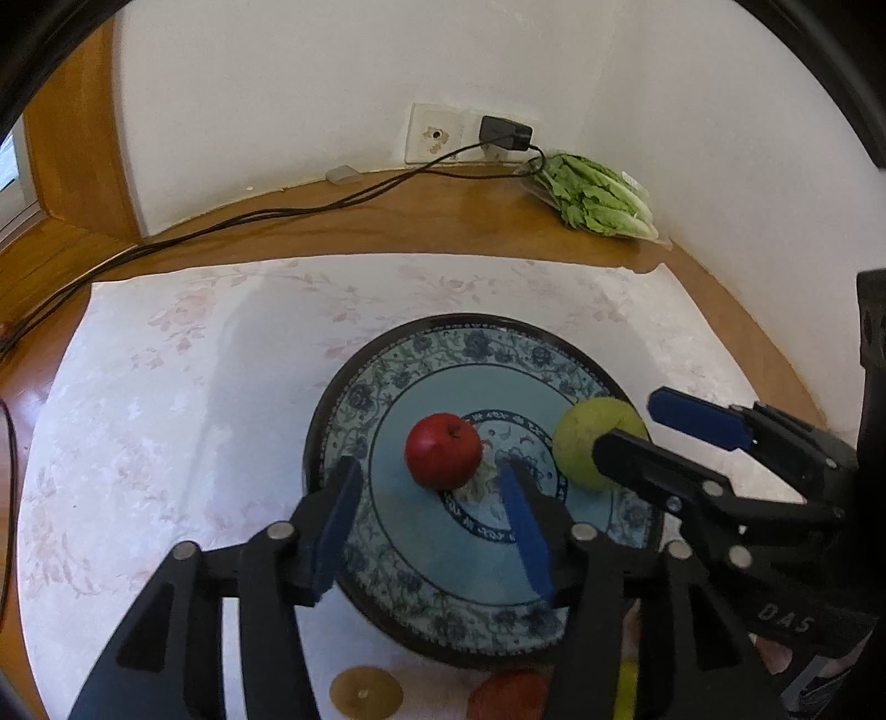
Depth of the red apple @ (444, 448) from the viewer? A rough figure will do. About 13 centimeters
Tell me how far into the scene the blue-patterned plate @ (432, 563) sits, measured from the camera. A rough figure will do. About 12 centimeters
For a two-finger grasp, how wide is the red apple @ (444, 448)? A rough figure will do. About 3 centimeters
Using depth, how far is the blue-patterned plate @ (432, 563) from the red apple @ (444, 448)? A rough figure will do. About 5 centimeters
